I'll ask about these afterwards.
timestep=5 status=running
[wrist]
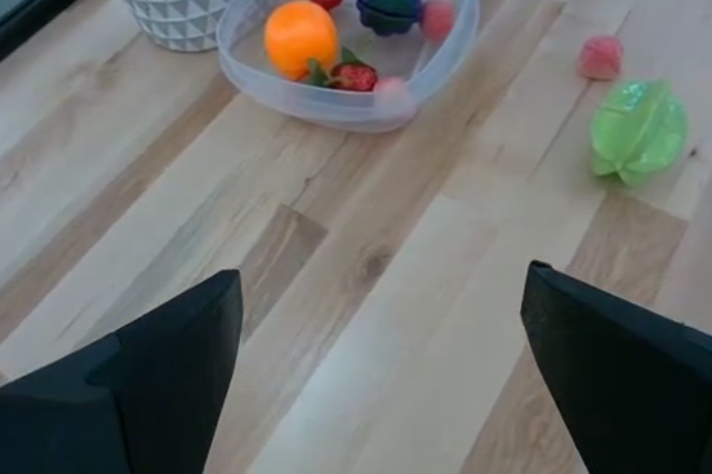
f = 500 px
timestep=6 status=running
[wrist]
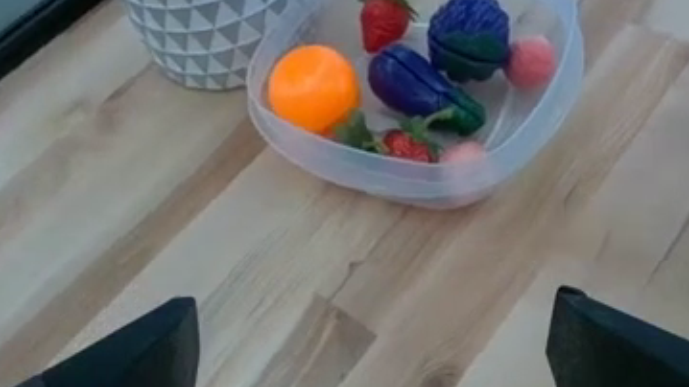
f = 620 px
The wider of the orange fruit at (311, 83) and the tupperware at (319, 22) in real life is the tupperware.
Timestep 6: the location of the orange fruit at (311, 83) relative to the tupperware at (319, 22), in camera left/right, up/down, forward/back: 0.2 inches to the left, 2.1 inches down and 2.3 inches back
